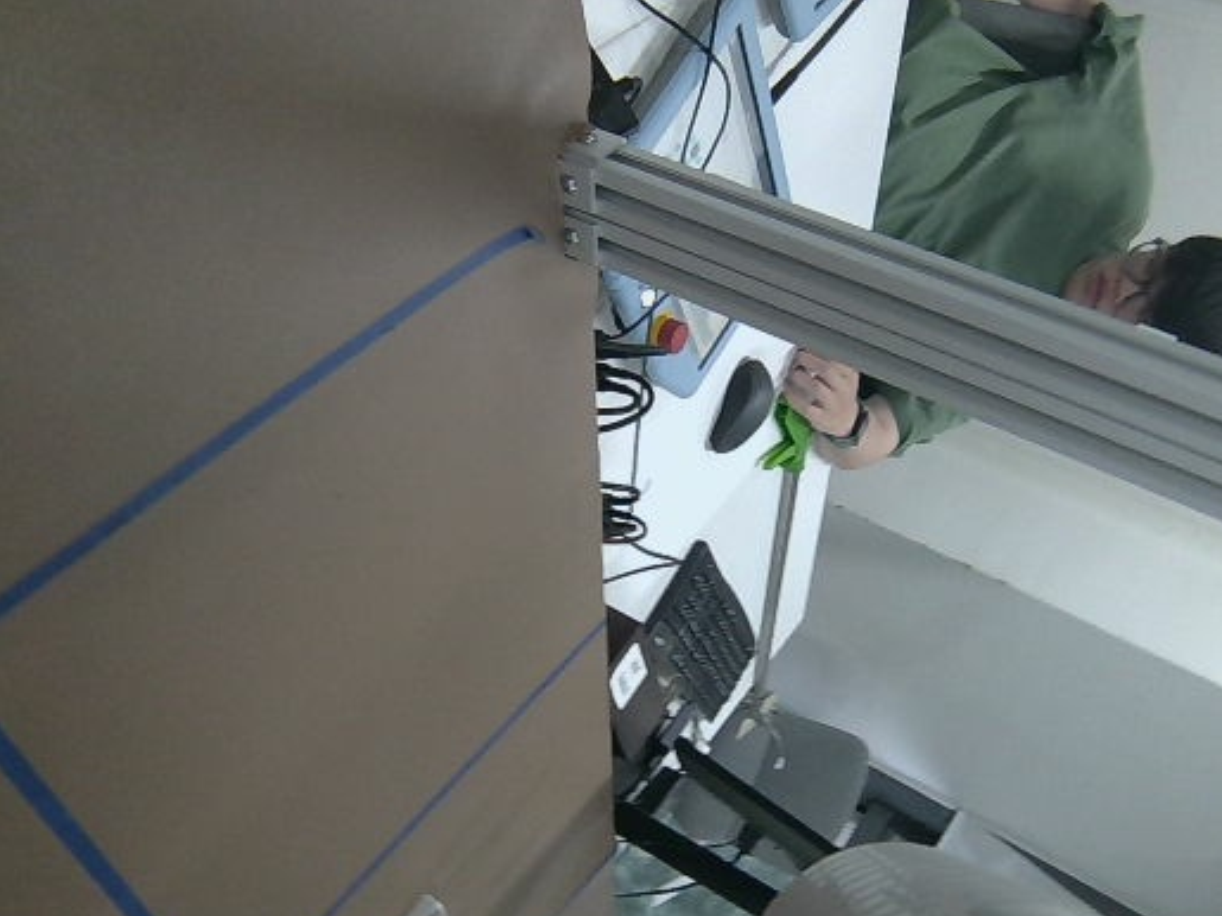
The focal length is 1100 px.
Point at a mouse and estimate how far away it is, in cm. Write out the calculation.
Position in the image: (743, 411)
Edge pixels: (730, 449), (761, 364)
Span in pixels = √((761 - 730)² + (449 - 364)²) = 90 px
True span ≈ 10.7 cm
Distance = focal length · true span / span in pixels = 1100 · 10.7 / 90 = 130.8 cm
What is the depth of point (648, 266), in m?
0.581
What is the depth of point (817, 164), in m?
1.210
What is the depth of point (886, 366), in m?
0.528
